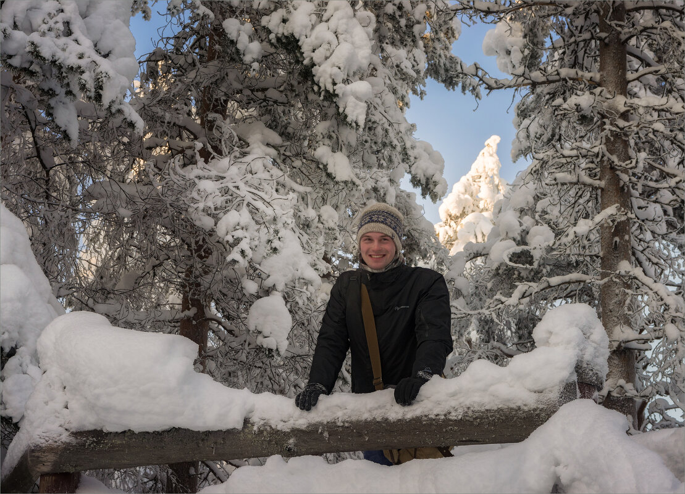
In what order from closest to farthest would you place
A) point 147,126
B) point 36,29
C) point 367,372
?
1. point 367,372
2. point 36,29
3. point 147,126

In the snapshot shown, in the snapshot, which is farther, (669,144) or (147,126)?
(669,144)

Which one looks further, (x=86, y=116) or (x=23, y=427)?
(x=86, y=116)

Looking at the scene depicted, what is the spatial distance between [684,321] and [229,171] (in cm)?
603

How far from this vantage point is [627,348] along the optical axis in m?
7.11

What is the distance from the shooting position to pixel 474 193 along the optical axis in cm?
3506

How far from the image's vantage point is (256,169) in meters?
6.14

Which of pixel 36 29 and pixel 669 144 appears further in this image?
pixel 669 144

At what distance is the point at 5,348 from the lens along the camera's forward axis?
2.75m

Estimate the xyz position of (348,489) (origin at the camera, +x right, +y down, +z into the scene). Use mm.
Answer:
(26, 1025, 2186)

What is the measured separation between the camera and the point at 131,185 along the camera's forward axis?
21.1 ft

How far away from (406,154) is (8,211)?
572 cm

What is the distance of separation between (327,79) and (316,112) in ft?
6.62

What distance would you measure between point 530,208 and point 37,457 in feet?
39.3

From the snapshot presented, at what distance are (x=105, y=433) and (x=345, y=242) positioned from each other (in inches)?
299

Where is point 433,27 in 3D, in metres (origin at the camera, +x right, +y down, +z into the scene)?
(1.42, -3.42, 8.07)

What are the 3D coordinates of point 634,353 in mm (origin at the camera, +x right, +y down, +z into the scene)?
(4186, 1525, 7453)

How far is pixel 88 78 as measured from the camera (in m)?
3.85

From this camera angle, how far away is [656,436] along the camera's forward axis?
2.08 m

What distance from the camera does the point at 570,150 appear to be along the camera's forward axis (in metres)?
7.58

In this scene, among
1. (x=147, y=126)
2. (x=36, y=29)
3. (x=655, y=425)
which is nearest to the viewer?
(x=36, y=29)

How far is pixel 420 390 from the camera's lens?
2355 mm

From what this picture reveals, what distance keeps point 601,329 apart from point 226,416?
5.66ft
